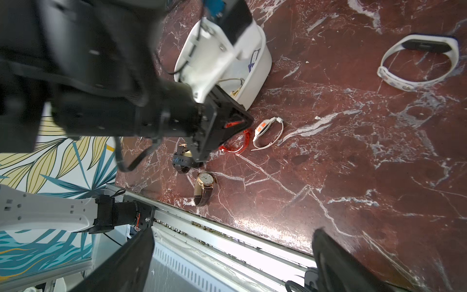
**Is the watch at (205,179) within a radius of 20 centimetres around the gripper fingertips? Answer yes or no.**
no

